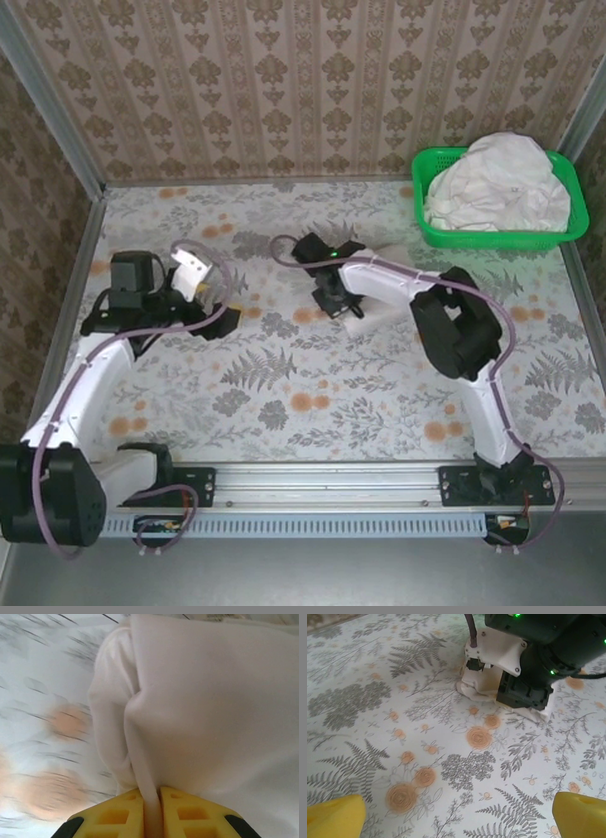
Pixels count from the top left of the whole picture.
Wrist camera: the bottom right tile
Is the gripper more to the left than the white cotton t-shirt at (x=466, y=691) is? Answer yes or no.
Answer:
Yes
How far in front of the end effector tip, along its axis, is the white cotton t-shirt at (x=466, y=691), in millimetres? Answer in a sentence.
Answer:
The remaining forward travel before the fingers are even with the white cotton t-shirt at (x=466, y=691) is 279 mm.
